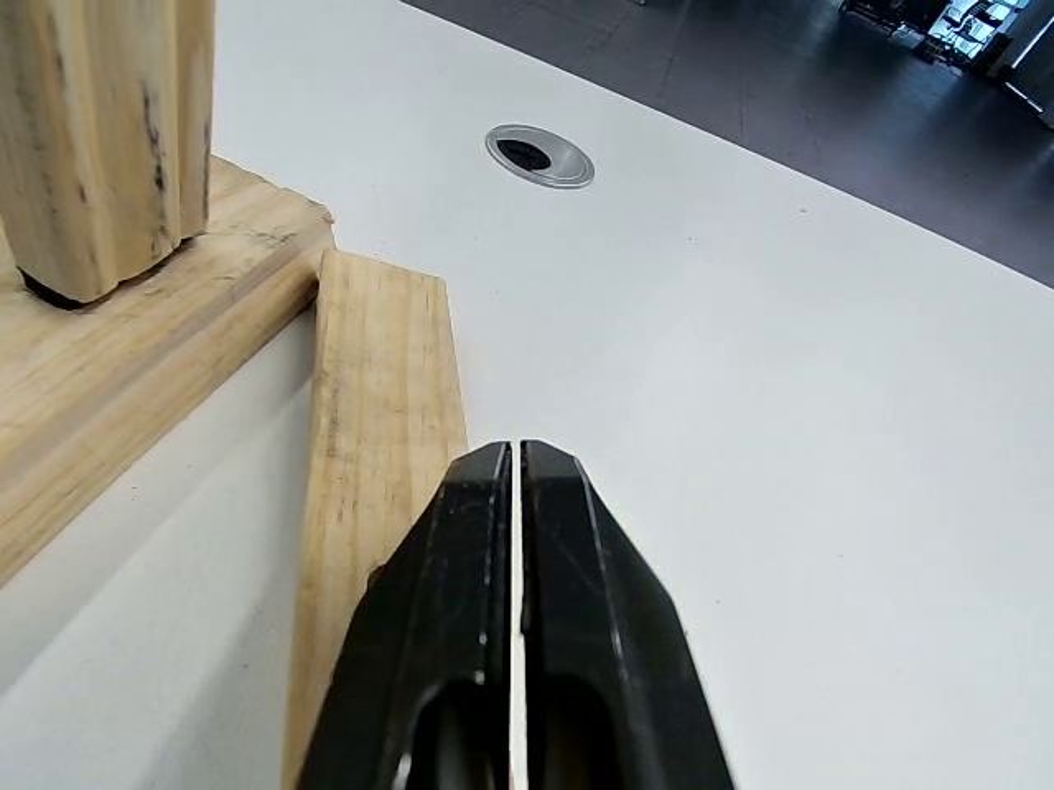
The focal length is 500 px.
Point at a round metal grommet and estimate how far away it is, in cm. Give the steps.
Position in the image: (540, 155)
Edge pixels: (487, 139), (593, 174)
Apparent size = sqrt((593 - 487)^2 + (174 - 139)^2) = 112 px
Actual size: about 7.1 cm
Distance = focal length * actual size / apparent size = 500 * 7.1 / 112 = 31.7 cm
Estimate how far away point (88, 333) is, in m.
0.123
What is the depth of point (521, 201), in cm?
28.5
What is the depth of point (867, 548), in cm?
19.9
